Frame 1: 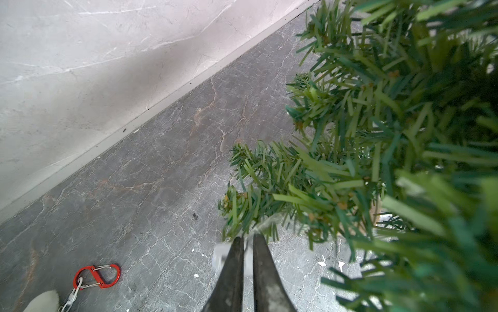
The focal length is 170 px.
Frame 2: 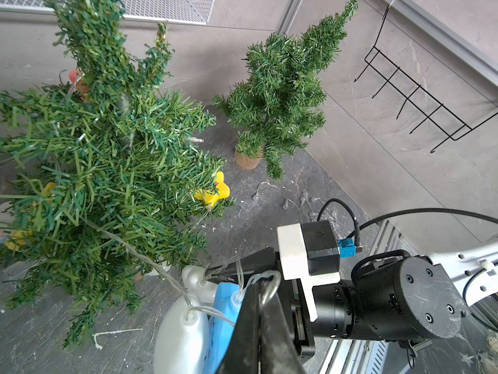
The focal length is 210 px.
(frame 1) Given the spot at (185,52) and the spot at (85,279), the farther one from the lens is the spot at (185,52).
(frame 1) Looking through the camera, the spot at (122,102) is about 0.289 m away.
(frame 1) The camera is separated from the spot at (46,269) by 0.210 m.
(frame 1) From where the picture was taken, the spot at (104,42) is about 0.225 m away.
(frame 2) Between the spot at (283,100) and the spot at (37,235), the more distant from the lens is the spot at (283,100).
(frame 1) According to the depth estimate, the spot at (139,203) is 0.247 m from the camera.
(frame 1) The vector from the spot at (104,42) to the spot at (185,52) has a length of 0.121 m.
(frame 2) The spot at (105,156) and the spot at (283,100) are 0.368 m apart.
